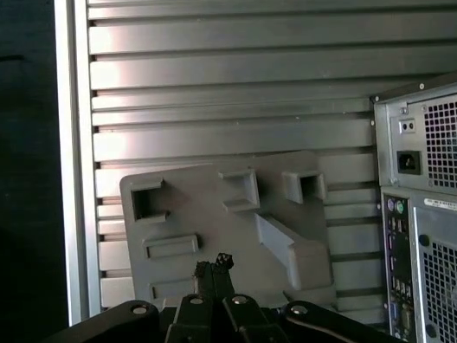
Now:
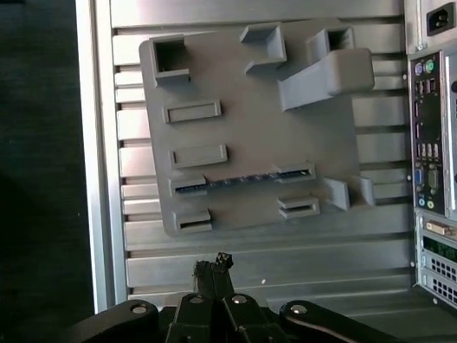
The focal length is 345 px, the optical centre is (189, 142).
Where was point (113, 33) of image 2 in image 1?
[96, 166]
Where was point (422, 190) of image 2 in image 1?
[398, 324]
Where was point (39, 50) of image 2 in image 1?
[36, 104]
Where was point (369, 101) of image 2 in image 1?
[345, 229]
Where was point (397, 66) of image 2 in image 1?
[372, 194]
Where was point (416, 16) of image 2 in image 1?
[388, 149]
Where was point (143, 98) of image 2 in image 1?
[124, 229]
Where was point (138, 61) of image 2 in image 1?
[119, 193]
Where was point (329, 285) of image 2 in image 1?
out of view
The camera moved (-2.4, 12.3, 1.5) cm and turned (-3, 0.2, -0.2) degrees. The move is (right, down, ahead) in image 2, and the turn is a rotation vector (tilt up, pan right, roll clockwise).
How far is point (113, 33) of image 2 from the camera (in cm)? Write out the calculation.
Same point in image 1: (96, 166)
Lens distortion: small
Corrected for the turn = (96, 166) rotated by (3, -0.2, 0.2) degrees = (95, 148)
Disparity in y = 148 - 33 = 115 px
Pixels from centre = 148 - 142 = 6 px
Depth = (focal length × move down - pixels from centre × move ahead) / disparity = (345 × 12.3 - 6 × 1.5) / 115 = (4243.5 - 9) / 115 = 4234.5 / 115 = 36.8 cm
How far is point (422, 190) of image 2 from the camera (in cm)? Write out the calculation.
Same point in image 1: (398, 324)
Lens distortion: small
Corrected for the turn = (398, 324) rotated by (3, -0.2, 0.2) degrees = (390, 302)
Disparity in y = 302 - 190 = 112 px
Pixels from centre = 302 - 142 = 160 px
Depth = (focal length × move down - pixels from centre × move ahead) / disparity = (345 × 12.3 - 160 × 1.5) / 112 = (4243.5 - 240) / 112 = 4003.5 / 112 = 35.7 cm
